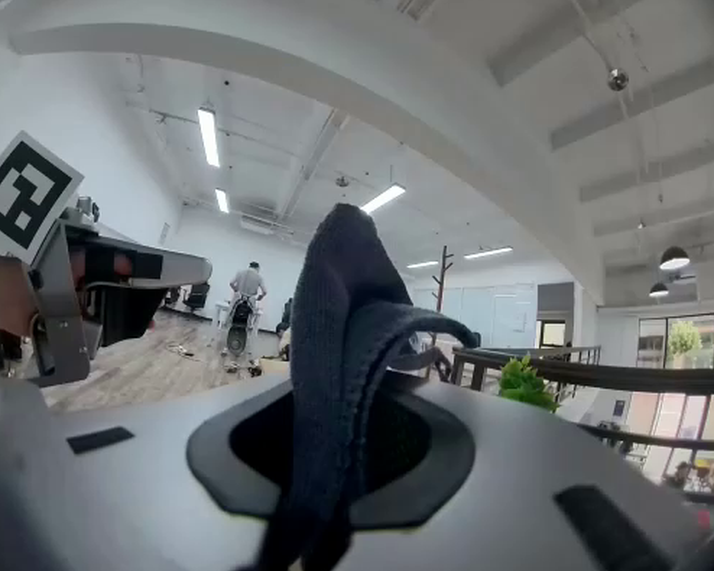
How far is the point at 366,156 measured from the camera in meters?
3.09

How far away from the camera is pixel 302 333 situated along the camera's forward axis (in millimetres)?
77

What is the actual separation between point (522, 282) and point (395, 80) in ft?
16.64

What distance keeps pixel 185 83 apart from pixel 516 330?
717.1 centimetres

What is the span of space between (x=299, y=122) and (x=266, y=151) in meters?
0.91

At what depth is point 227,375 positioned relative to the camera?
7.621 ft

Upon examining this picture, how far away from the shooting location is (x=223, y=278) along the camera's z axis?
496.1 cm

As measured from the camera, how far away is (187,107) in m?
1.93

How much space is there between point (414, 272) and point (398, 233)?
58.35 inches

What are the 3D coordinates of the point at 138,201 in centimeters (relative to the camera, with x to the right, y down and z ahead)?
(-399.7, -145.8, 269.9)

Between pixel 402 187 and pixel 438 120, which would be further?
pixel 402 187

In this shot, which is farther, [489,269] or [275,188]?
[489,269]

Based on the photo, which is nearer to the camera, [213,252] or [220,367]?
[220,367]

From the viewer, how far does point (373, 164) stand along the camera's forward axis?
3243 millimetres

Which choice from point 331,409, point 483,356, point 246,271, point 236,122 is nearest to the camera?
point 331,409

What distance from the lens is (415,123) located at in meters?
0.98

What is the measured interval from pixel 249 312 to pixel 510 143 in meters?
3.92

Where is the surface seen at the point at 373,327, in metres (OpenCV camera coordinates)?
(0.006, 0.016, 0.083)

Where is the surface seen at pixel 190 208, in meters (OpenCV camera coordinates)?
(-4.369, -1.951, 4.570)

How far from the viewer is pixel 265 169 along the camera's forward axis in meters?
3.44

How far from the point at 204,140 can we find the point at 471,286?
624.9cm

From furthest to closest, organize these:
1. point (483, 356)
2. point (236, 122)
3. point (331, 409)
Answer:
point (236, 122), point (483, 356), point (331, 409)

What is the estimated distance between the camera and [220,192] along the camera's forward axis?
3.38 metres
